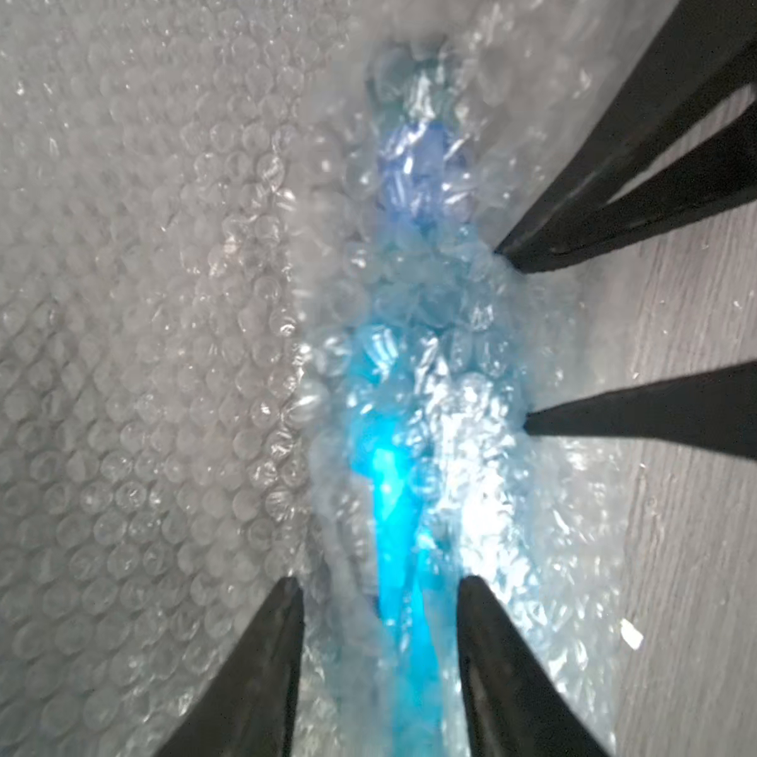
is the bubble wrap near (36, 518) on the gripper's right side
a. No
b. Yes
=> a.
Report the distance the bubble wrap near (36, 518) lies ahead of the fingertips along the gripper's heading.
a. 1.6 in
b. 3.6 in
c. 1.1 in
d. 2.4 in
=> a.
